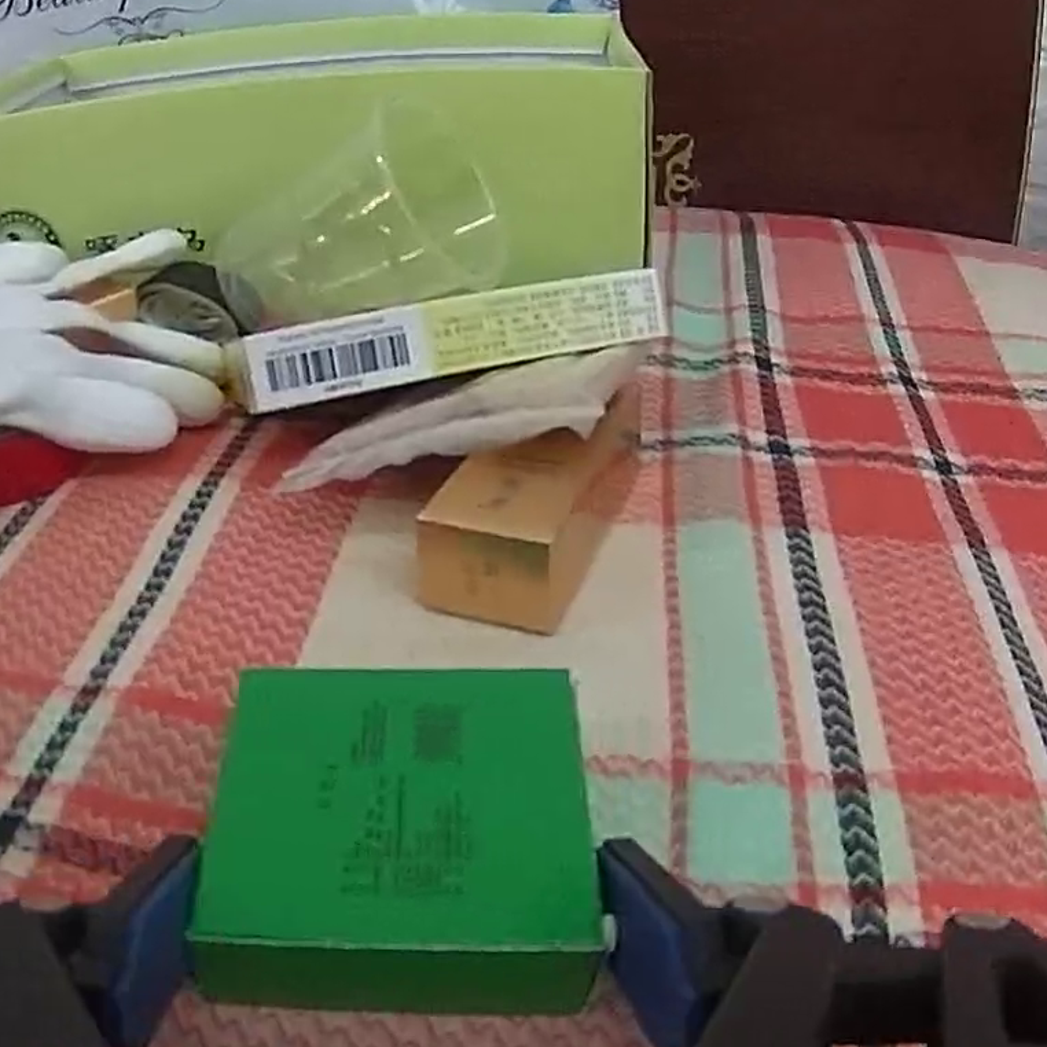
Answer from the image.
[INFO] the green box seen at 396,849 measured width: 5.4 cm
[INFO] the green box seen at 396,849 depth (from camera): 13.8 cm
